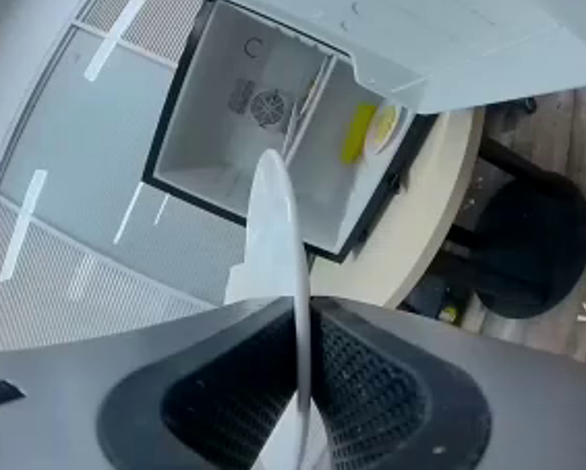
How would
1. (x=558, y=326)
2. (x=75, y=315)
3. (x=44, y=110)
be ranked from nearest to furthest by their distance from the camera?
1. (x=558, y=326)
2. (x=44, y=110)
3. (x=75, y=315)

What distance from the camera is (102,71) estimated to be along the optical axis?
1.493 m

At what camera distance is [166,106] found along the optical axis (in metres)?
0.533

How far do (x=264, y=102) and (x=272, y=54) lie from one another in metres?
0.119

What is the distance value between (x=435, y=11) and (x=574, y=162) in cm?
105.7

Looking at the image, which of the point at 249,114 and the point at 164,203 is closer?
the point at 249,114

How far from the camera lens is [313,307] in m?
0.107

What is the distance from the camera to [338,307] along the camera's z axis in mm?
106

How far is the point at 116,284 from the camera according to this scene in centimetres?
171.1

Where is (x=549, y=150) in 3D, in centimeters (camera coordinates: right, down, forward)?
(100.7, -27.4, 97.9)

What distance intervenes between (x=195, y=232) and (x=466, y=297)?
1364 millimetres

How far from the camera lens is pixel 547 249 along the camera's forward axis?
2.986 ft

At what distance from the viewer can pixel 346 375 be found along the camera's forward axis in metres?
0.093

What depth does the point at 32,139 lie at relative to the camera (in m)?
1.502

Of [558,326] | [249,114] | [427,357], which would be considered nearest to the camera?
[427,357]

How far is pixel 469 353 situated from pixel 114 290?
1.978m

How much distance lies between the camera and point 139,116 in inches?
61.56

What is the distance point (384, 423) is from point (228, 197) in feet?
2.045

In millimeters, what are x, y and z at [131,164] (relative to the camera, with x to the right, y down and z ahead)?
(-901, -354, 1600)

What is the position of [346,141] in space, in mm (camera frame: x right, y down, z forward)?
(135, -228, 743)

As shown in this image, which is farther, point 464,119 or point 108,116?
point 108,116

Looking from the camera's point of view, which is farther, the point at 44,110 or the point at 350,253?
the point at 44,110

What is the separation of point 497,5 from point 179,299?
6.067ft
